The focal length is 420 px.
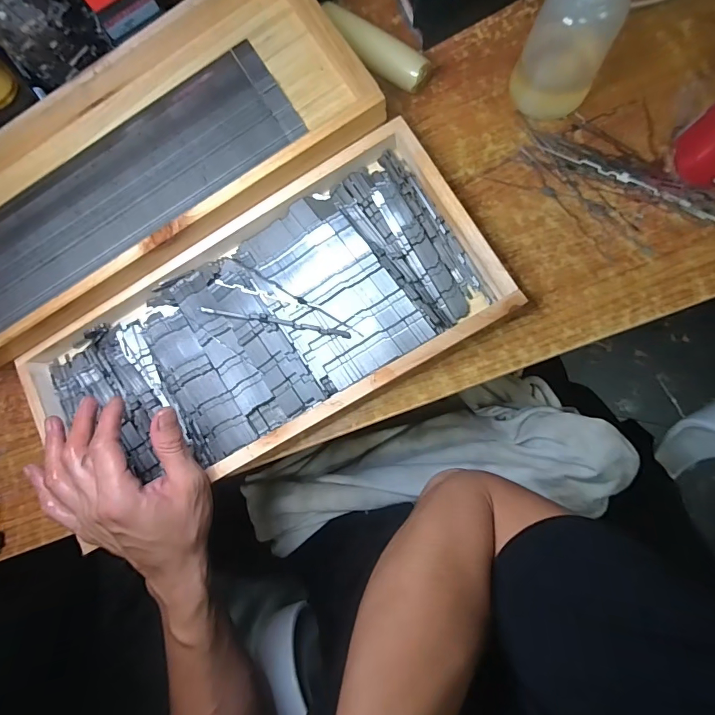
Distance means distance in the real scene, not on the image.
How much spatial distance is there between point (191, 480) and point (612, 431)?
0.403 m

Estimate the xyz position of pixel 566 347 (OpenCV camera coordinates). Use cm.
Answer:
(17.1, -1.0, 35.8)

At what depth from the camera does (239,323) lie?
1.203 ft

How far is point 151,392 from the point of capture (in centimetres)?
37.7

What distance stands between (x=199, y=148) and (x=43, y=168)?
0.588 feet

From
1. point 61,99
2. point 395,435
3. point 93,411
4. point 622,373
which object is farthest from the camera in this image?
point 622,373

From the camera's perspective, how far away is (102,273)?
341 millimetres

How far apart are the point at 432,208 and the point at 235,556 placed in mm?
767

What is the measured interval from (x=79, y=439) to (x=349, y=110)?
13.59 inches

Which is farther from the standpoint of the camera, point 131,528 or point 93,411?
point 93,411

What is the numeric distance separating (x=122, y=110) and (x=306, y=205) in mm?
222

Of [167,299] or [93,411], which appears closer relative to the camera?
[93,411]

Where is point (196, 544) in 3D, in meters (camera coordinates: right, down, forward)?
(-0.128, 0.146, 0.330)

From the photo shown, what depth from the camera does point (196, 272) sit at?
38.4 centimetres

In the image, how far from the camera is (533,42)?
1.051 feet

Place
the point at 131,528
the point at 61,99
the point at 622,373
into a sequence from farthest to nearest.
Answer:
the point at 622,373
the point at 61,99
the point at 131,528

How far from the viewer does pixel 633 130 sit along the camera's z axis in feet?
1.195

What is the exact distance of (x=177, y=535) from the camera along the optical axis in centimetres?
31.9

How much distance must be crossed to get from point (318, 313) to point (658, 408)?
1006mm

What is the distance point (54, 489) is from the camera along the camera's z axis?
12.52 inches

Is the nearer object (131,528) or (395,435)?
(131,528)

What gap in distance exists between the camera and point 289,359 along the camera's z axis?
1.186ft

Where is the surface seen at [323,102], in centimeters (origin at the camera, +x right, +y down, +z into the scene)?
(-3.2, -23.4, 36.3)
